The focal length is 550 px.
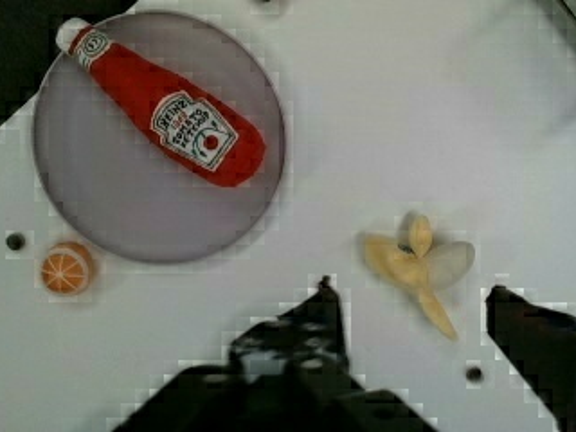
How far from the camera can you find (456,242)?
56.7 centimetres

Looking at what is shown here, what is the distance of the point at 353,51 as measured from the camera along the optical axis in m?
0.58

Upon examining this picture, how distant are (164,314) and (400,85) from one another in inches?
13.42

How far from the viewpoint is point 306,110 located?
1.892ft

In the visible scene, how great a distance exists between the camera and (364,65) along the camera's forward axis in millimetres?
576

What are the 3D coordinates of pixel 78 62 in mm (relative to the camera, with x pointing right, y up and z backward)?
(-200, 147, -538)

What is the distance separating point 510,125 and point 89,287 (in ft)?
1.53

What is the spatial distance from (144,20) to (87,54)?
0.219 feet

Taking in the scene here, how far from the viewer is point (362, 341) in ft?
1.89

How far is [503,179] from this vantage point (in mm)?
575

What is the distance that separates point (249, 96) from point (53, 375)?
1.143 ft

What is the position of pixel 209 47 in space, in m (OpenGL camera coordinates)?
(-0.078, 0.167, -0.555)

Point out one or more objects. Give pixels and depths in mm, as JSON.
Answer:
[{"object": "banana", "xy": [414, 263], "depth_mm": 564}]

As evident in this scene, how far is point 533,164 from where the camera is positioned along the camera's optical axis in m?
0.57

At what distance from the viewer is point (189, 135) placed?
20.33 inches
